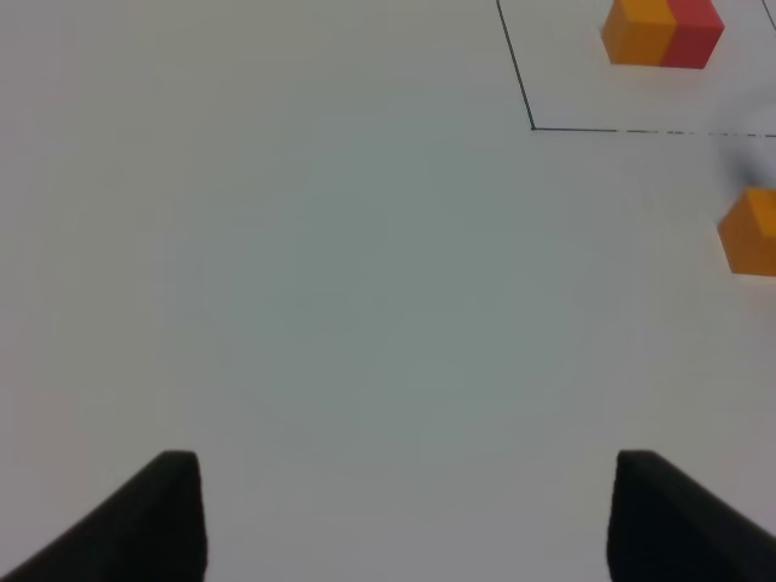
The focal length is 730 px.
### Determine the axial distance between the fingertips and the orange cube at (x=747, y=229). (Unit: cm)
Roughly 33.6cm.

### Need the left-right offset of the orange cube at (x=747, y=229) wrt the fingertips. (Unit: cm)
Right by 21.7cm.

